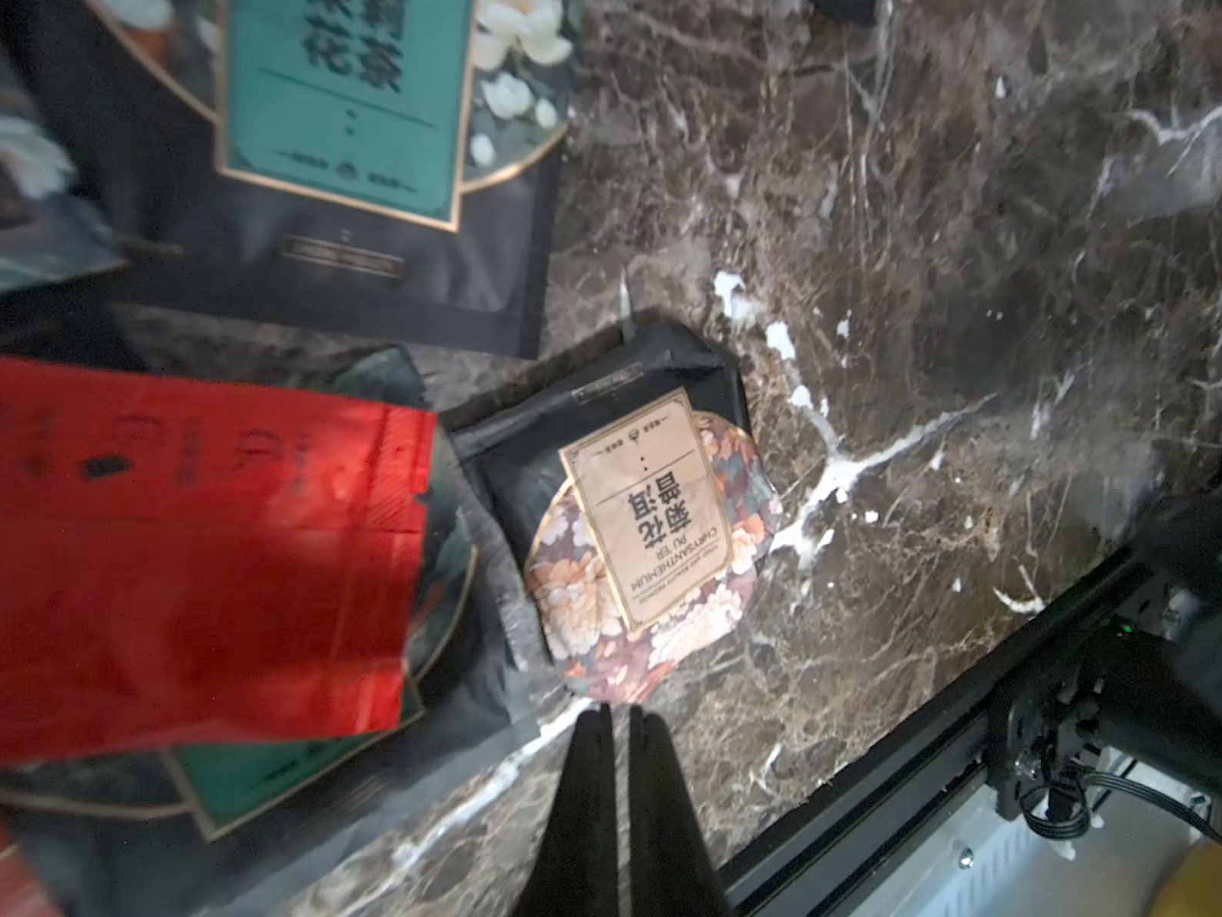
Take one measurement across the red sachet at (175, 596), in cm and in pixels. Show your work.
Real size ~ 5.1 cm
Edges: (175, 380), (175, 743)
Size in pixels = 743 - 380 = 363 px
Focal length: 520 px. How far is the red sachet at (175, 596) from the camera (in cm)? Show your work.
Depth = focal length * real size / size in pixels = 520 * 5.1 / 363 = 7.3 cm
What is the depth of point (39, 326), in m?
0.078
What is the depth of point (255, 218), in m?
0.088
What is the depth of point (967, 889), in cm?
26.0
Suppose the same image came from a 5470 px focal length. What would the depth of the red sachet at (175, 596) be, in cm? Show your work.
Depth = focal length * real size / size in pixels = 5470 * 5.1 / 363 = 76.9 cm
